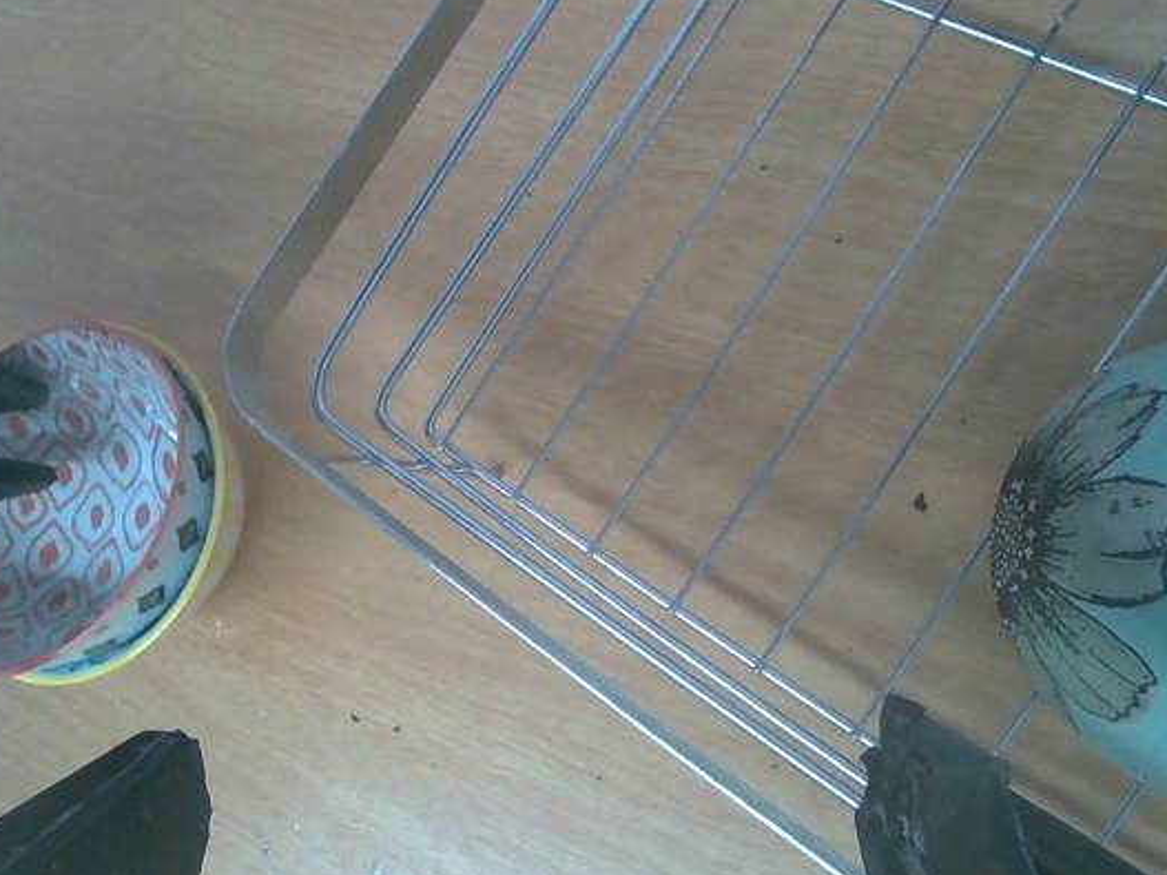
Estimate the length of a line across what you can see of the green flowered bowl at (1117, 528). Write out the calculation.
Real size ≈ 9.5 cm
Opposite edges: (1116, 362), (1116, 760)
Size in the image = 760 - 362 = 398 px
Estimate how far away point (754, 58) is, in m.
0.30
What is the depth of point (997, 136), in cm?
27.5
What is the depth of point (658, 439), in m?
0.29
